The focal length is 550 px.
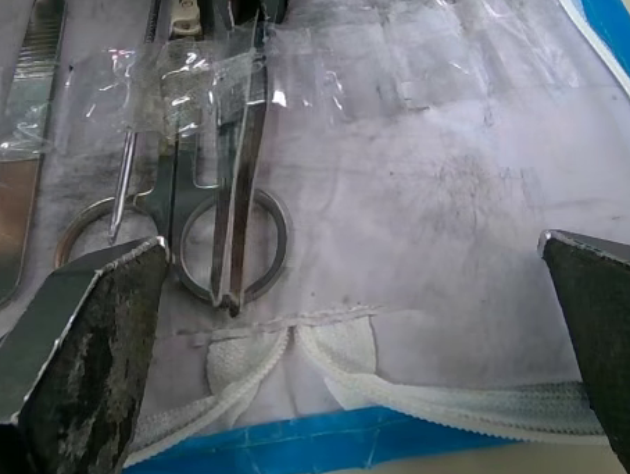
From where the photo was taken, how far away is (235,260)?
0.106 metres

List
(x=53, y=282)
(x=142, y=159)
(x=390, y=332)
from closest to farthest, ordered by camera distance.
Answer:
(x=53, y=282)
(x=390, y=332)
(x=142, y=159)

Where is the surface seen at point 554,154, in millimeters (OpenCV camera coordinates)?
(49, -17, 113)

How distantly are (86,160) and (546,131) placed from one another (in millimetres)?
100

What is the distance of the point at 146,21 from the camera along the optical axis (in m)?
0.144

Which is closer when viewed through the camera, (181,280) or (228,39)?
(181,280)

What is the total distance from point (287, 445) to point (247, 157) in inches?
2.31

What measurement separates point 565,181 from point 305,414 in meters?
0.068

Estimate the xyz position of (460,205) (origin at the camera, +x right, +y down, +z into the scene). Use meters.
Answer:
(0.029, -0.006, 0.109)

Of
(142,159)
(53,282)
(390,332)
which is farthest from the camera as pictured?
(142,159)

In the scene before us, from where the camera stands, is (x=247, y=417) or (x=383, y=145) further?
(x=383, y=145)

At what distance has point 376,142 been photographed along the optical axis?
11.8cm

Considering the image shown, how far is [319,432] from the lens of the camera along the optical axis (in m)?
0.091

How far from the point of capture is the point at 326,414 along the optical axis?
3.63 inches

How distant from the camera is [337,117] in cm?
12.2

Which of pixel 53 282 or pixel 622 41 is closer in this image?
pixel 53 282

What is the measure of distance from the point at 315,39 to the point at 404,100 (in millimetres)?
29

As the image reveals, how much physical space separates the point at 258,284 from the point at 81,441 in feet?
0.152

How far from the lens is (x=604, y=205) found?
4.20 inches

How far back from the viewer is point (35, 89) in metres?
0.133

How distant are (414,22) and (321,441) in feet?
0.326

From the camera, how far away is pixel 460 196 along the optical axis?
110mm

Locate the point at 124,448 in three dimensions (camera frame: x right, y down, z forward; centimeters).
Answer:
(-2.8, 3.0, 7.9)
